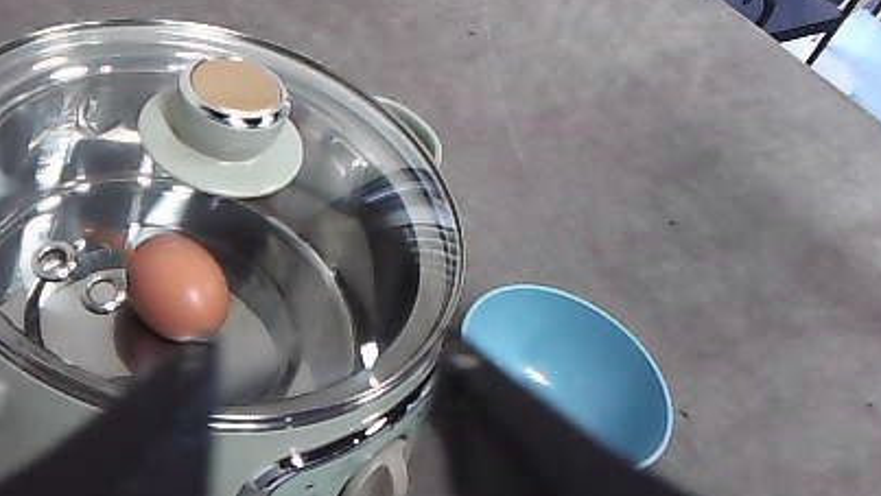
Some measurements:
is the brown egg at pixel x=178, y=285 right of your jaws? -> No.
Is 5.5 inches of forward travel enough to carry the fingertips beyond the point where they line up with the brown egg at pixel x=178, y=285? -> No.
